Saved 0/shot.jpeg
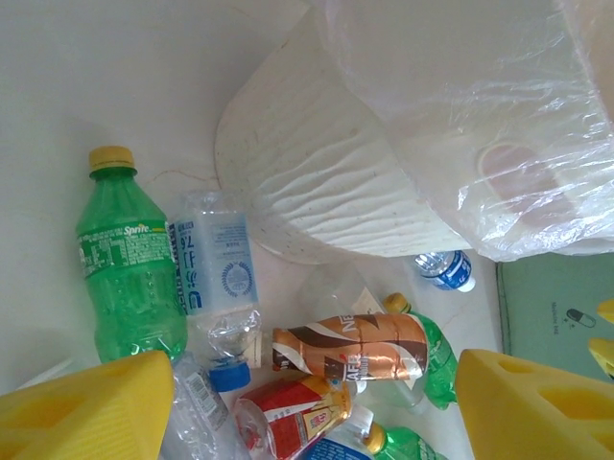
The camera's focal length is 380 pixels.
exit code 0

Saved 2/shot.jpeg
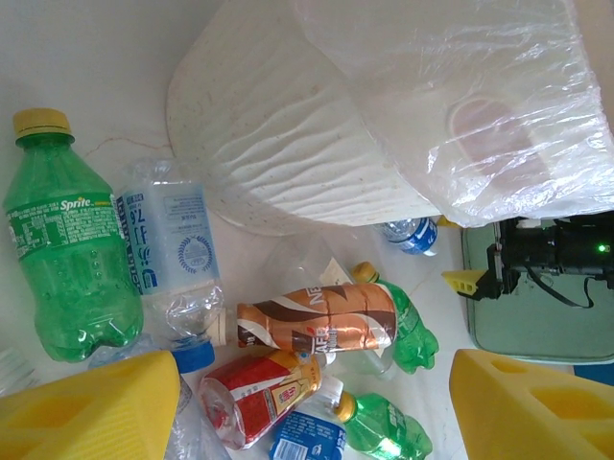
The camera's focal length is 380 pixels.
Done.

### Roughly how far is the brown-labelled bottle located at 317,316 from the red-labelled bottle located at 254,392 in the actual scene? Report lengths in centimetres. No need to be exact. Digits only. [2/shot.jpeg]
8

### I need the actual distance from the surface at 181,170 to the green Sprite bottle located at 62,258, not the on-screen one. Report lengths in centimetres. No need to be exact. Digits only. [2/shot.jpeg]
10

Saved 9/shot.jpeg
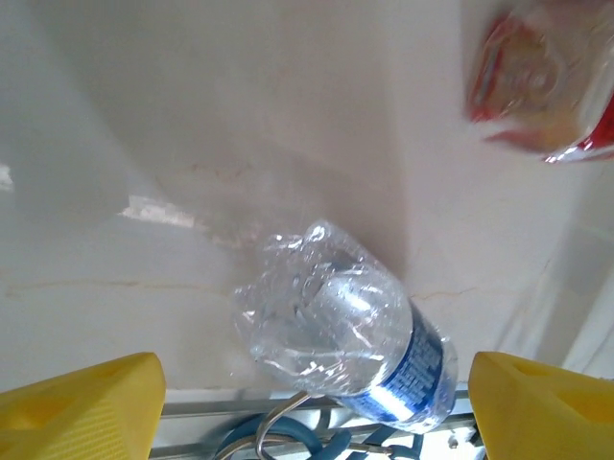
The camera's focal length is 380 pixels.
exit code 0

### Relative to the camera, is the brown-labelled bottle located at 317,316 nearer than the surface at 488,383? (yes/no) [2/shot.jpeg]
no

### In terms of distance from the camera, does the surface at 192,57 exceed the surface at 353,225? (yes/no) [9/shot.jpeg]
no

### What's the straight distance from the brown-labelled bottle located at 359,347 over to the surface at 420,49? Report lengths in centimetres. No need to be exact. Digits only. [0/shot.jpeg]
24

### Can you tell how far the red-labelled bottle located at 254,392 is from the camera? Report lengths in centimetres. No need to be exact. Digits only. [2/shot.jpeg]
29

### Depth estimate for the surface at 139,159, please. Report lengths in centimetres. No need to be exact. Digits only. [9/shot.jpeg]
12

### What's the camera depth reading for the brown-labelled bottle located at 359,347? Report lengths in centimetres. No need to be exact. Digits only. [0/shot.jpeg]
32

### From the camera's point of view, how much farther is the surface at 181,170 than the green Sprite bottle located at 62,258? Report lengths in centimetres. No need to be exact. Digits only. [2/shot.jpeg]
7

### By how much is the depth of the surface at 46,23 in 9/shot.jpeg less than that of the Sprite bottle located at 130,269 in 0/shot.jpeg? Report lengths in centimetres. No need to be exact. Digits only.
15

